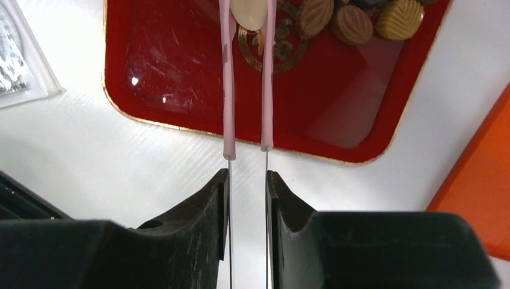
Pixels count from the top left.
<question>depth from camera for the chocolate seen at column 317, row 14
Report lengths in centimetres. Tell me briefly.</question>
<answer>I'd estimate 19.0 cm.</answer>
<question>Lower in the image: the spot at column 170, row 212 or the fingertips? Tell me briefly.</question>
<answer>The spot at column 170, row 212 is lower in the image.</answer>
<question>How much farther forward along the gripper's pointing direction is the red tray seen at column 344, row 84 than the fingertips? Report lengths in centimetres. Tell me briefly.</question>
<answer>10.2 cm forward.</answer>
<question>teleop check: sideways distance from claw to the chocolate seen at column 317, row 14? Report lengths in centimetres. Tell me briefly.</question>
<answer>Maybe 4.8 cm to the right.</answer>
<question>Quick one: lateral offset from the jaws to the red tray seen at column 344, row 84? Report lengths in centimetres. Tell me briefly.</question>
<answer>From here, 7.8 cm to the right.</answer>
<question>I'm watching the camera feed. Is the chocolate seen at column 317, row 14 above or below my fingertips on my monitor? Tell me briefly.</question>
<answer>The chocolate seen at column 317, row 14 appears above the fingertips in the camera image.</answer>
